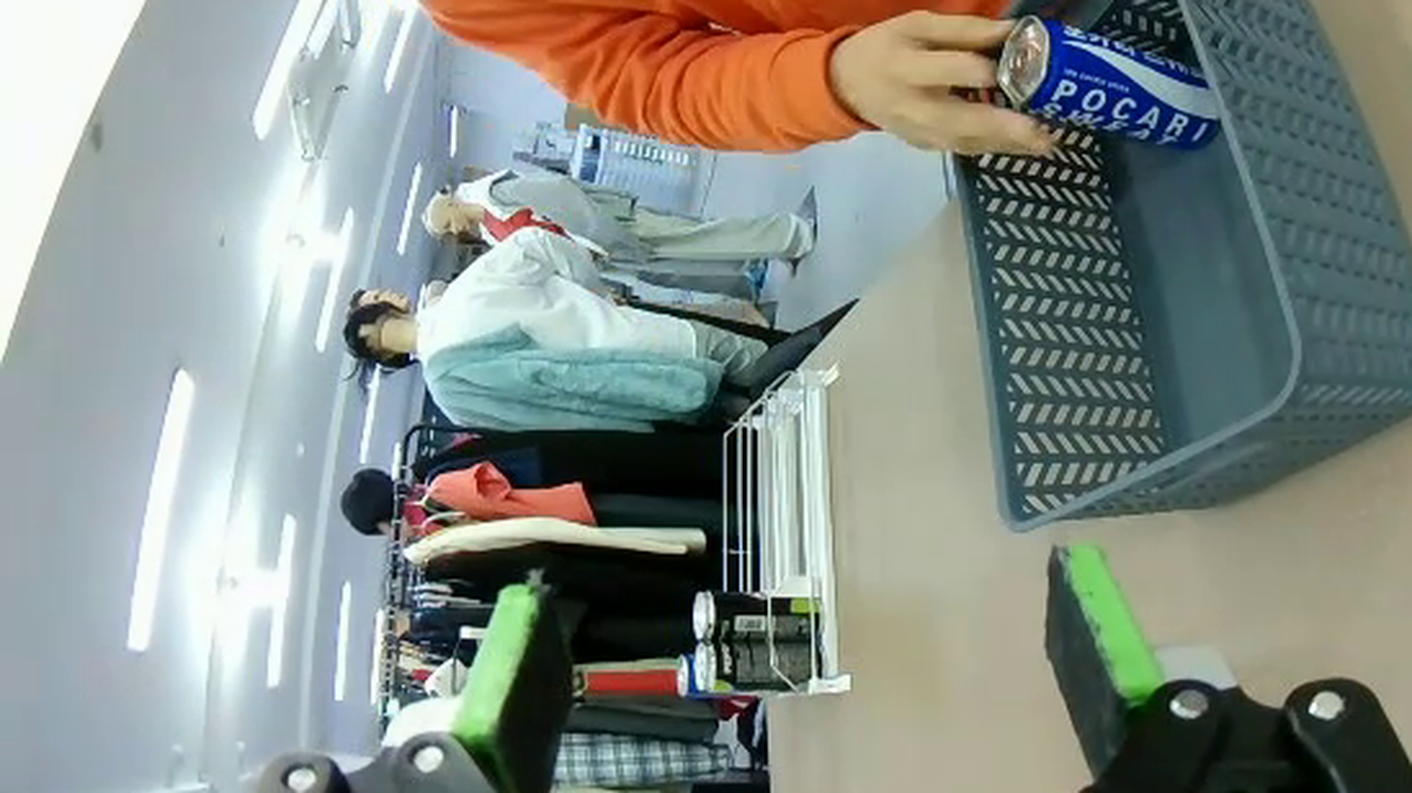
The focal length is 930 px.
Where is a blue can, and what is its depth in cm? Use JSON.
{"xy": [1062, 73], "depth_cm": 48.9}
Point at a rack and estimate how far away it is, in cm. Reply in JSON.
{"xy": [776, 451], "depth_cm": 134.1}
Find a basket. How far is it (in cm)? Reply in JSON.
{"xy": [1204, 317], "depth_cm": 53.0}
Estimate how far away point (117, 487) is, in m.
2.570
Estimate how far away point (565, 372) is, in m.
2.145
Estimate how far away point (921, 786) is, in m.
0.785
